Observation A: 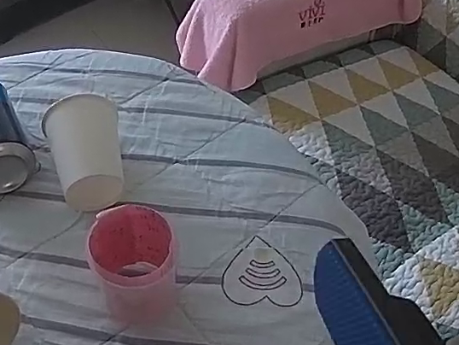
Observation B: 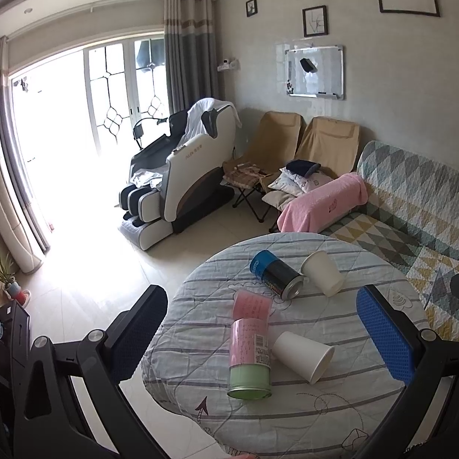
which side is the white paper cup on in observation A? Left.
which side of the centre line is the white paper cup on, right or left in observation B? Right.
